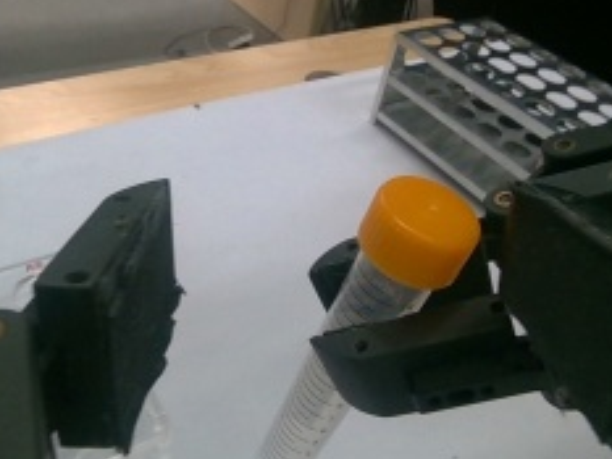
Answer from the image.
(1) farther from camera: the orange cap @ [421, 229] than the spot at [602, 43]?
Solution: no
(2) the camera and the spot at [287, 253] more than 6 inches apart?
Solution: yes
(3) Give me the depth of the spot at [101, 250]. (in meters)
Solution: It's about 0.075 meters away.
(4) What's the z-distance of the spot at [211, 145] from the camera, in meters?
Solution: I'd say 0.378 meters.
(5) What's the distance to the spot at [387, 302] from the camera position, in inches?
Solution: About 4.5 inches.
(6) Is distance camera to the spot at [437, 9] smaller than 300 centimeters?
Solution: yes
